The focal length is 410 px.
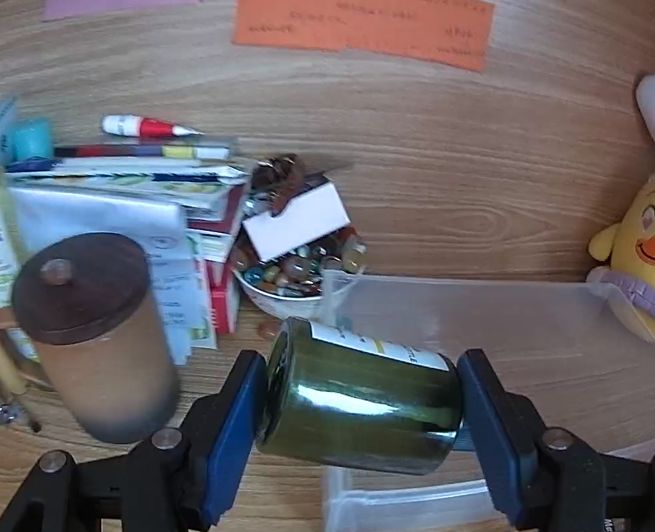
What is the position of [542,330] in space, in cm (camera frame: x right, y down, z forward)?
(18.8, 5.9, 32.4)

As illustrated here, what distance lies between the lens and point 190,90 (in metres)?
0.31

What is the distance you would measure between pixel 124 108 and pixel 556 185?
1.400 feet

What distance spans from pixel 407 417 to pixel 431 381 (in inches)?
0.50

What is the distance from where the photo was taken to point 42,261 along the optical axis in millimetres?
203

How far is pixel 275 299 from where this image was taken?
0.30 metres

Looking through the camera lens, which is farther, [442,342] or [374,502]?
[442,342]

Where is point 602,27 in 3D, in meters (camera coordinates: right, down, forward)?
(0.254, -0.226, 0.274)

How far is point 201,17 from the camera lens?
27.2cm

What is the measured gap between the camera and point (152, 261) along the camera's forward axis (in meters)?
0.26

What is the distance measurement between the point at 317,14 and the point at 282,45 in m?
0.04

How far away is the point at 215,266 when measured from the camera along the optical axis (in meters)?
0.28

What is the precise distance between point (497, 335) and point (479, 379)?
0.25 metres

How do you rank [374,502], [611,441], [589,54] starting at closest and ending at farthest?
1. [374,502]
2. [611,441]
3. [589,54]

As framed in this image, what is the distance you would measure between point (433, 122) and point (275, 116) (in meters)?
0.14

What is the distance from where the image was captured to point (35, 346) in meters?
0.18

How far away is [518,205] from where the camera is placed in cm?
38.7

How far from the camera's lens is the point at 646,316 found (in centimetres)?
30.0

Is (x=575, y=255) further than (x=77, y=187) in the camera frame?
Yes

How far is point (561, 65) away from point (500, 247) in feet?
0.67

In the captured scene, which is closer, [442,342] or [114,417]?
[114,417]

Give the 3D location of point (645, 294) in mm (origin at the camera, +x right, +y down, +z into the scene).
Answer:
(288, 28, 293)

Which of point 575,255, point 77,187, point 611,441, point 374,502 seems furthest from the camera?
point 575,255
